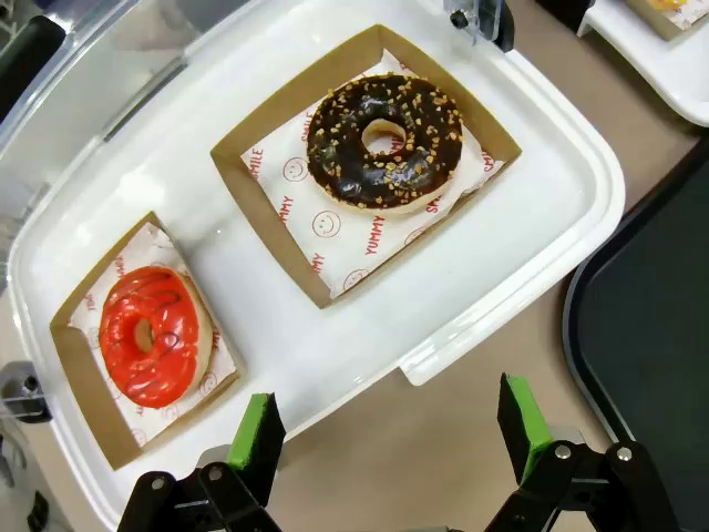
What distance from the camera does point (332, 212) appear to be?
24.7cm

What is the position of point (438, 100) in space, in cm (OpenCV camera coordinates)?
(4.8, -9.8, 21.1)

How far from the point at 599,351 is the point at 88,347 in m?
0.38

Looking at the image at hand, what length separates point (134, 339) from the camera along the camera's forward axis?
0.775 ft

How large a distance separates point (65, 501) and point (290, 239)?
1.137 ft

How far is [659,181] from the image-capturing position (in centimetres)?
21.2

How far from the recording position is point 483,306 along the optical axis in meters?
0.21

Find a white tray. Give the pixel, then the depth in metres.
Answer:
(256, 323), 0.251 metres

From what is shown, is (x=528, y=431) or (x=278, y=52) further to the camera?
(x=278, y=52)

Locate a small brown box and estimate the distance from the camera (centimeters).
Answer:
(91, 405), 25.1 centimeters

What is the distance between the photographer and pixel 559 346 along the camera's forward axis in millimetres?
214

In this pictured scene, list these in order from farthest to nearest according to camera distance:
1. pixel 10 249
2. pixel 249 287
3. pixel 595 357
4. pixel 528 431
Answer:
1. pixel 10 249
2. pixel 249 287
3. pixel 595 357
4. pixel 528 431

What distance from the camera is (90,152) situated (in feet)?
0.95

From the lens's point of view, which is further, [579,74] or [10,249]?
[10,249]

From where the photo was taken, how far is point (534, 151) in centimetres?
22.1

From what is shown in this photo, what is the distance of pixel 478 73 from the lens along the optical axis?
22.9 centimetres

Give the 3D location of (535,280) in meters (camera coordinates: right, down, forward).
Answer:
(0.098, 0.005, 0.202)

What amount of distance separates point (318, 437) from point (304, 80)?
0.23m

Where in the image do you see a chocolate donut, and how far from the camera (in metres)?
[383,140], 0.236 metres

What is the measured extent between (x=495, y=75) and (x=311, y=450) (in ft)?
0.86

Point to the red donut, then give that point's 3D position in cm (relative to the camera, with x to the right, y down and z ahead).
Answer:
(147, 331), at (-13.6, 4.0, 24.0)
